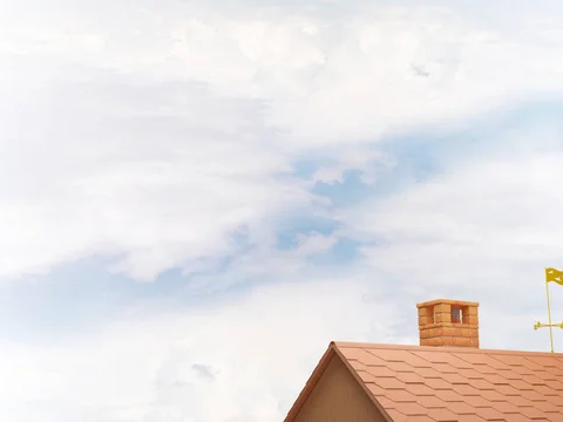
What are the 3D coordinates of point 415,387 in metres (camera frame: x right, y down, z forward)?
(2.46, 3.24, 14.91)

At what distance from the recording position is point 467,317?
19.1m

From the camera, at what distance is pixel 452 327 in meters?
18.7

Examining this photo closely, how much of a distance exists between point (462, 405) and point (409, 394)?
1.10 metres

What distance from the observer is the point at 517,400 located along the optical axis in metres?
15.9

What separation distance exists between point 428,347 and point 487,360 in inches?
58.7

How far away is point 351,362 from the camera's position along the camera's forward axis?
14991 mm

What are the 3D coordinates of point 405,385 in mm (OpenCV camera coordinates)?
(2258, 3179, 14853)

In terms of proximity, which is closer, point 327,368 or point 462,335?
point 327,368

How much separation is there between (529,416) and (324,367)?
3.99 metres

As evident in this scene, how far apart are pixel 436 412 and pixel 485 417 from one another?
1059 mm

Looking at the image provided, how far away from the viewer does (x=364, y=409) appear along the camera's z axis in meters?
14.7

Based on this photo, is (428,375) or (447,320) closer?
(428,375)

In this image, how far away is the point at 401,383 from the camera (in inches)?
584

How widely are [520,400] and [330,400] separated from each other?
3.74m

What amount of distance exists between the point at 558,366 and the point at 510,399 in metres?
3.05

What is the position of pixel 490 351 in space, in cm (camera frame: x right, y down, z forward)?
(461, 309, 1787)

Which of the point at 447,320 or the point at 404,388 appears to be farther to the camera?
the point at 447,320

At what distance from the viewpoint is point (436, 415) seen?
14.2 metres

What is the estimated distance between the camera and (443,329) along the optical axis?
18580 millimetres

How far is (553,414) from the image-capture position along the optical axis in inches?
624
